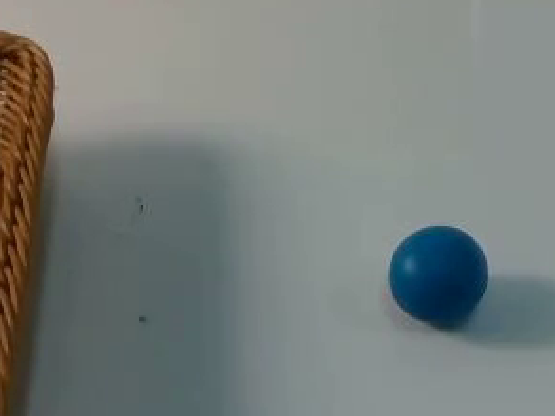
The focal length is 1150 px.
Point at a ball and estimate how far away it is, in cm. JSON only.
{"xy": [438, 274], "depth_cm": 50.7}
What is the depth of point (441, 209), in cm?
58.9
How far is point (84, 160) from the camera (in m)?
0.628
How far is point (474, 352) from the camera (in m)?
0.524
